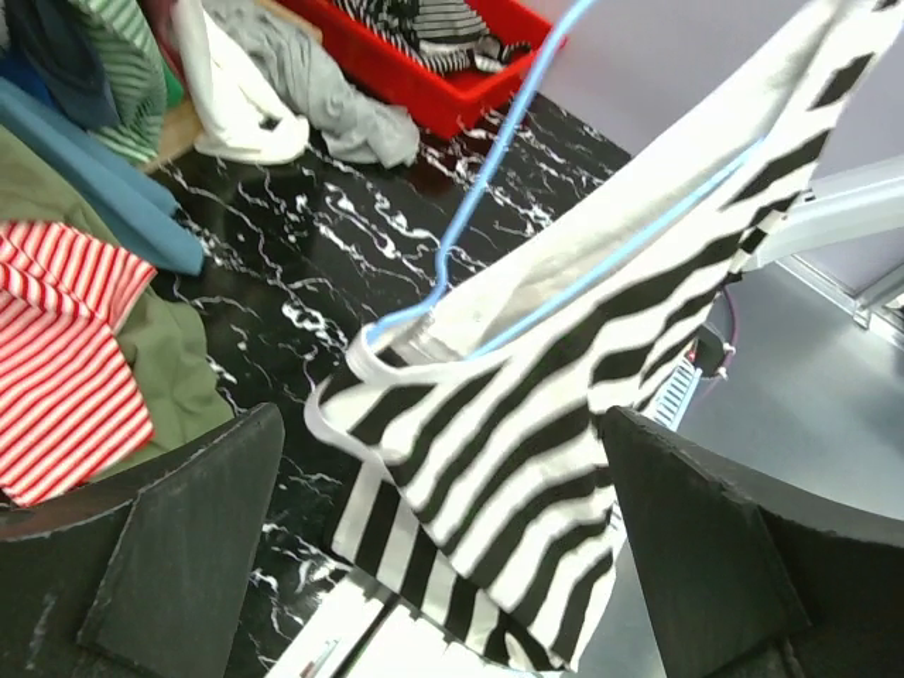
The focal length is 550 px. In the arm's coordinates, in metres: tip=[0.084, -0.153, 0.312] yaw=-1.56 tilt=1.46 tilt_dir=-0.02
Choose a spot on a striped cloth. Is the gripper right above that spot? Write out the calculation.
Striped cloth: pixel (74, 413)
Where the gripper would land: (334, 598)
Gap right in the image ≈ -0.190 m
Gap up in the image ≈ 0.095 m
Image right, in the arm's axes = (cos(yaw), sin(yaw)) = (cos(-1.56), sin(-1.56)) = (0.011, -1.000)
Image up, in the arm's axes = (-sin(yaw), cos(yaw)) = (1.000, 0.011)
Move = gap right × image right + gap up × image up = -0.190 × (0.011, -1.000) + 0.095 × (1.000, 0.011) = (0.093, 0.191) m
New position = tip + move = (0.084, -0.153) + (0.093, 0.191) = (0.177, 0.038) m
Length of the move = √(0.093² + 0.191²) = 0.212 m
Lined up (within 0.02 m)? 0.212 ≥ 0.02, so no
